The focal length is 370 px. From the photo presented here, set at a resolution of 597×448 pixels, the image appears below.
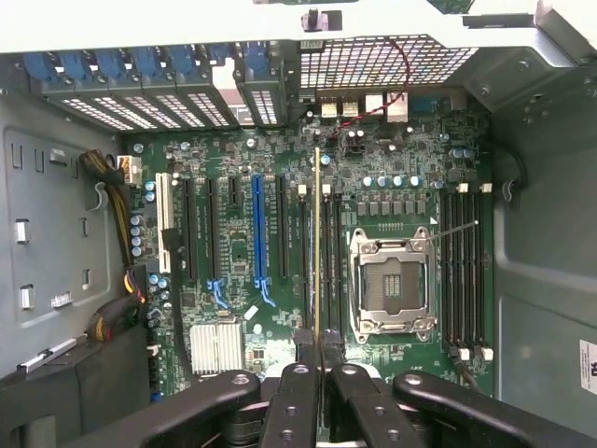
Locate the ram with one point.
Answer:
(316, 234)

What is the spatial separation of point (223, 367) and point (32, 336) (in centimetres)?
15.4

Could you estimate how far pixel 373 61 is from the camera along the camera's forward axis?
0.783 feet

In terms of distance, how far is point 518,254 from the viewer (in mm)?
297

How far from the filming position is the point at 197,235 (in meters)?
0.328

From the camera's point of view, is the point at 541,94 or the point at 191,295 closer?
the point at 541,94

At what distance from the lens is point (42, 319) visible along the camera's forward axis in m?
0.222

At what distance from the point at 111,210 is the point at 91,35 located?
0.166 meters

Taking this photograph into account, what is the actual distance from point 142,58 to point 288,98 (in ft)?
0.424

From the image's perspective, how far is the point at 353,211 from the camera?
12.81 inches

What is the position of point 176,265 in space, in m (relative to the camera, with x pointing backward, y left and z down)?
(-0.319, 0.105, 0.032)

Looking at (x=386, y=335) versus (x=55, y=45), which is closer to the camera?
(x=55, y=45)

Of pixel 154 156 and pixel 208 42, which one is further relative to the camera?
pixel 154 156

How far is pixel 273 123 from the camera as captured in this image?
0.311 meters

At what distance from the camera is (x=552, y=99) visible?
0.773 feet

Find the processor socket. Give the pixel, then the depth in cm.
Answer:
(391, 284), 32.5 cm

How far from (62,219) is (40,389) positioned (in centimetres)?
10.6

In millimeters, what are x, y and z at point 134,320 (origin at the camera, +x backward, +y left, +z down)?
(-306, 136, 77)

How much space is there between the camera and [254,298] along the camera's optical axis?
1.078 feet
